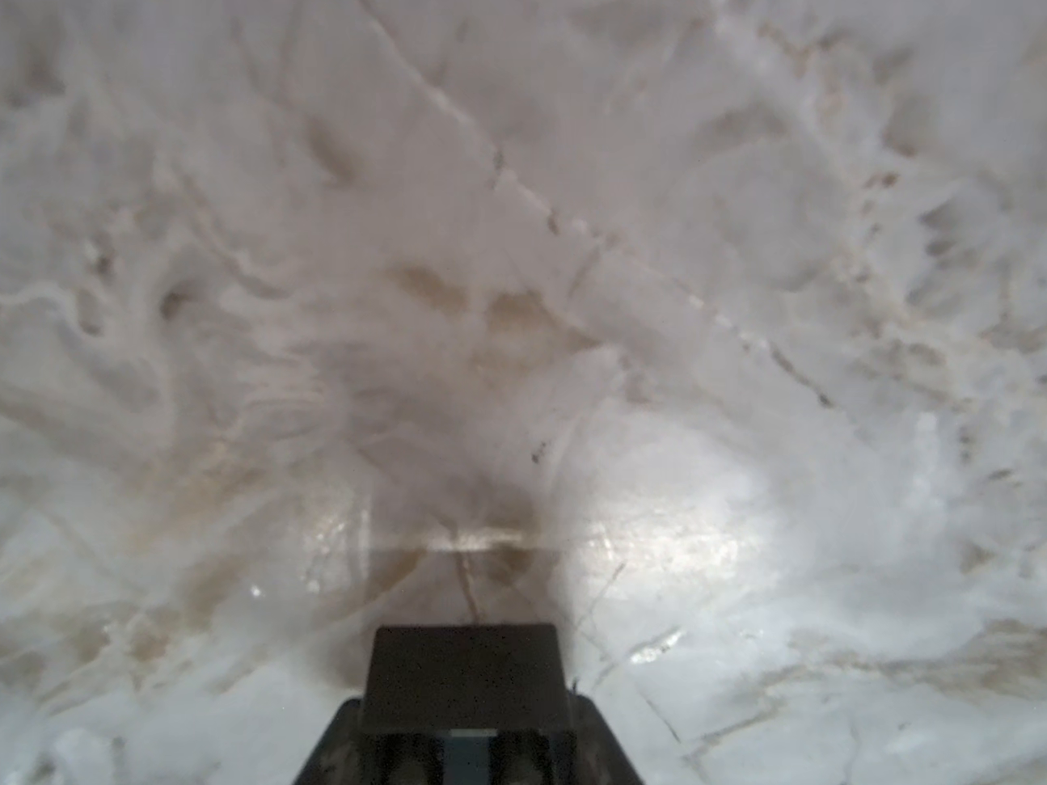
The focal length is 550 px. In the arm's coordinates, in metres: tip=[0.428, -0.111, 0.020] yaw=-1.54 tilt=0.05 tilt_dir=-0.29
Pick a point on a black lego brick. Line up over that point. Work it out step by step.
Black lego brick: at (466, 673)
Going straight down, the gripper lands at: (470, 725)
Offset right in the picture ≈ -0.001 m
Offset up in the picture ≈ 0.018 m
Picture right, in the arm's axes = (cos(yaw), sin(yaw)) = (cos(-1.54), sin(-1.54)) = (0.031, -1.000)
Picture up, in the arm's axes = (-sin(yaw), cos(yaw)) = (1.000, 0.031)
Move = offset right × picture right + offset up × picture up = -0.001 × (0.031, -1.000) + 0.018 × (1.000, 0.031) = (0.018, 0.002) m
New position = tip + move = (0.428, -0.111) + (0.018, 0.002) = (0.446, -0.109) m
Distance to move = √(0.018² + 0.002²) = 0.018 m
Lined up before the move (within 0.02 m)? 0.018 < 0.02, so yes
